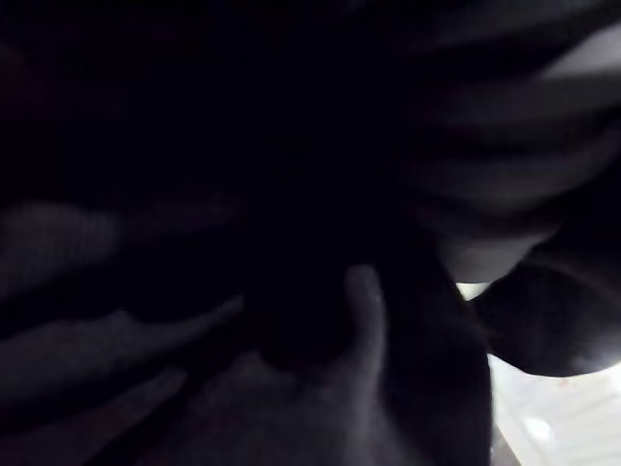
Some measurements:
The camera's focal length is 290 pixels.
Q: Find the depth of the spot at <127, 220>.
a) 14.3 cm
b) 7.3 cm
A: b
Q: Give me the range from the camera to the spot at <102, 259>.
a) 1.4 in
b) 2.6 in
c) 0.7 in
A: b
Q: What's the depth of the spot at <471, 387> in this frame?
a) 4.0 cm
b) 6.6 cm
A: b
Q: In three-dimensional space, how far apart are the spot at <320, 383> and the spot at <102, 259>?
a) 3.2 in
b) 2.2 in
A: b
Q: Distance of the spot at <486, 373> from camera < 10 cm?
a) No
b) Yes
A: b
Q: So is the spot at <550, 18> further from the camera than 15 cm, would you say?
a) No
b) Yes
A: a
